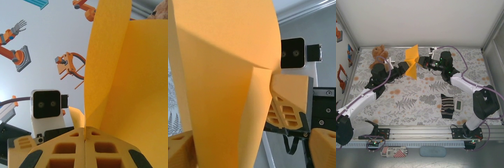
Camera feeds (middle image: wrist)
In the image, to point at the paper plane near <222, 83>, up or down for the end effector?
up
how far left-right is the paper plane near <222, 83> relative to the hand
[centimetres]
1.7 to the left
What distance separates the paper plane near <222, 83> from the camera (centimetres)?
7.8
